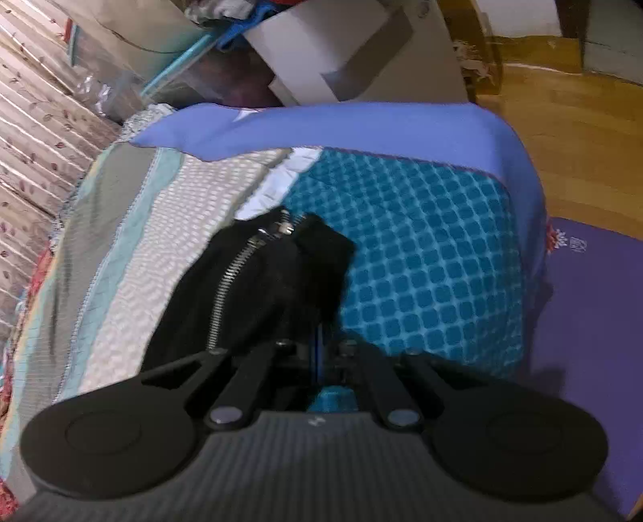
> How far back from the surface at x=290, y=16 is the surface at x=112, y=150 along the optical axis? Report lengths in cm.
28.1 centimeters
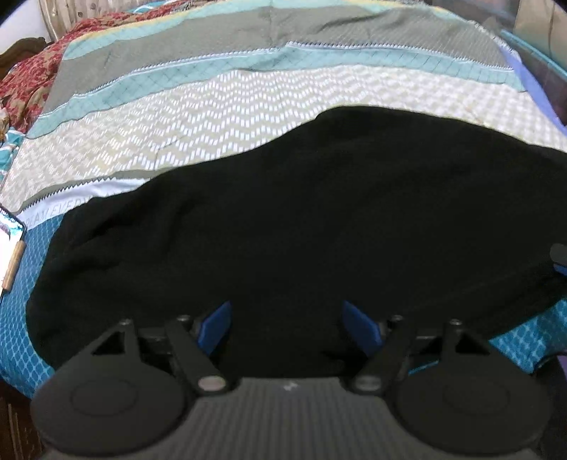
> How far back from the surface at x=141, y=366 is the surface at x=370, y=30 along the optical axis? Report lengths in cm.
39.0 centimeters
